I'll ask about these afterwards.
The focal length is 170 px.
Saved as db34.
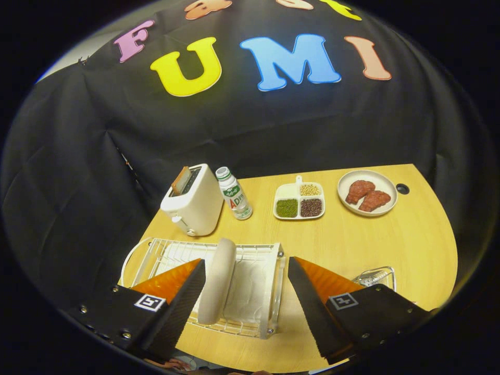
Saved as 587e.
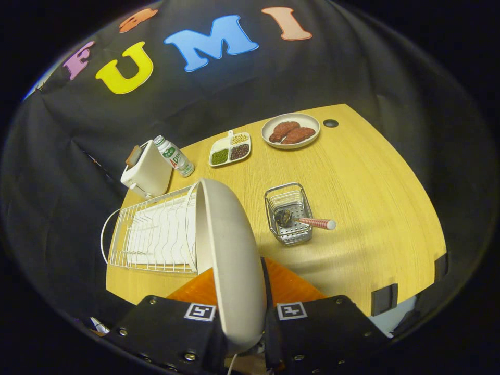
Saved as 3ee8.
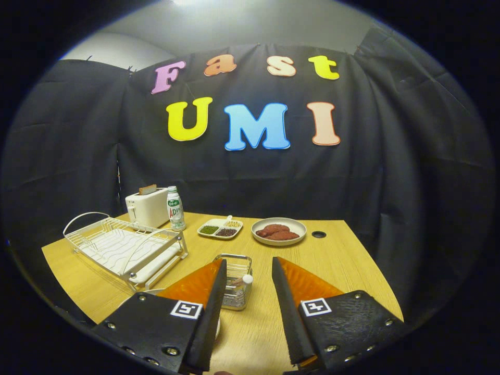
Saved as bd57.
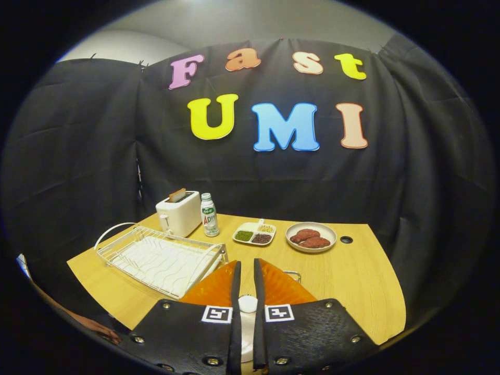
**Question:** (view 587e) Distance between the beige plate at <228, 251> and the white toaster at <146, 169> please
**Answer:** approximately 0.553 m

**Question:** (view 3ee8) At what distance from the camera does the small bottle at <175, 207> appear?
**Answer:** approximately 0.603 m

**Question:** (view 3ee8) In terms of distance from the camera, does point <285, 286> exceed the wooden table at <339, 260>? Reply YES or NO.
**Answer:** NO

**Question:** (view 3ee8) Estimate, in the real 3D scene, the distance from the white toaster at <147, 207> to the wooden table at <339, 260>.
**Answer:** approximately 0.689 m

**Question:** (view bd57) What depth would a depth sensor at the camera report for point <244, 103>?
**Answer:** approximately 0.810 m

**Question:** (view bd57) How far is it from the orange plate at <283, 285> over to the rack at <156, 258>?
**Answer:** approximately 0.565 m

